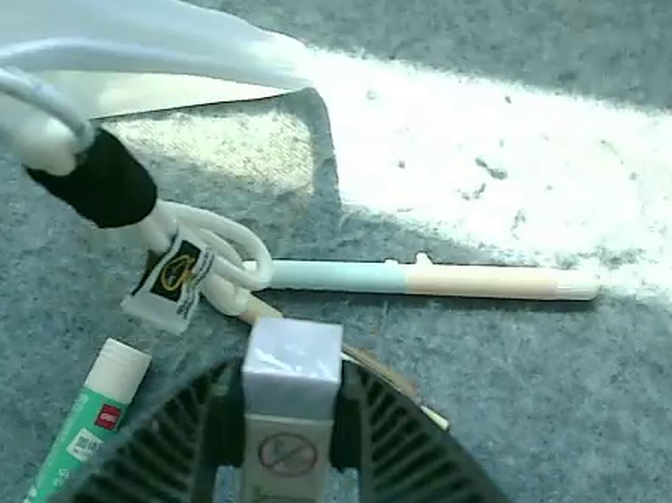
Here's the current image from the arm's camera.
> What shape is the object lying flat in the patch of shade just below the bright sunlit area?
It is long, thin and straight, like a rod.
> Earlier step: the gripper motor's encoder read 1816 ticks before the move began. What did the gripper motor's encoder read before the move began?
1816 ticks
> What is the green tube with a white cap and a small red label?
Probably a glue stick
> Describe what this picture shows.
A gripper holds a small pale block above a grey-blue carpet-like surface with a pastel pen, a green tube with a white cap and a bundled white cable, partly lit by bright sunlight.
> What's farther from the viewpoint: the spot at [654, 238] or the spot at [159, 502]?
the spot at [654, 238]
> Compute the depth of the spot near [280, 484] in camera coordinates. Roughly is fine.
12 centimetres
> What's the depth to the pastel pen near [427, 279]? Roughly is fine.
26 centimetres
